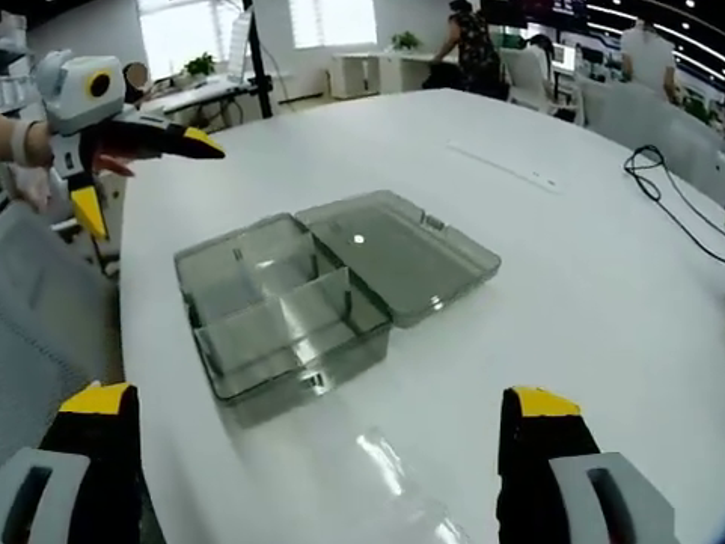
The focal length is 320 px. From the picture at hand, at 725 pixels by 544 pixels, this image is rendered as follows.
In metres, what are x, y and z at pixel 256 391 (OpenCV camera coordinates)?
(-0.054, 0.064, 0.154)

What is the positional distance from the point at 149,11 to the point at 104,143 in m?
4.917

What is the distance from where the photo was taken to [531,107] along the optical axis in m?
1.700

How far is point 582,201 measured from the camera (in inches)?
15.65

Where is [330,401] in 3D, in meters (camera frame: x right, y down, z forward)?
(-0.019, 0.086, 0.198)

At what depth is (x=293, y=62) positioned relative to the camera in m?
4.041

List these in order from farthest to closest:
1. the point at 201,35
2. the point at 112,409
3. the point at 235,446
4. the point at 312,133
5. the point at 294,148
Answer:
the point at 201,35, the point at 312,133, the point at 294,148, the point at 235,446, the point at 112,409

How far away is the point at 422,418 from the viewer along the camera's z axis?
187 mm

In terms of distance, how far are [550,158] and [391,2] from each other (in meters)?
5.708

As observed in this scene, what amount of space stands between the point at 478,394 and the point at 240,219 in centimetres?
32.6

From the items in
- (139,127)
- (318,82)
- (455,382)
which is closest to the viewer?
(455,382)

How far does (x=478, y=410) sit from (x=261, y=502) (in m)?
0.145

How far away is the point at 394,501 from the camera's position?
146 millimetres

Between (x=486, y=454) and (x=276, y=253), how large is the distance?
0.251 meters

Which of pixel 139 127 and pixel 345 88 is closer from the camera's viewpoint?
pixel 139 127

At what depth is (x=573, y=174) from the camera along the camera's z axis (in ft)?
1.552

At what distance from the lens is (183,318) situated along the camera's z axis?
0.249m

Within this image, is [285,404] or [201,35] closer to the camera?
[285,404]

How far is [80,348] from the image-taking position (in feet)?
0.682

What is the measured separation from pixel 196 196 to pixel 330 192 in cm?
21.2

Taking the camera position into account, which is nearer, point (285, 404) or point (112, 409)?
point (112, 409)

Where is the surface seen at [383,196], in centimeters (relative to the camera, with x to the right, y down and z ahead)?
(2.4, -8.2, 34.2)

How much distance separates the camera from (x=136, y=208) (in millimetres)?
420
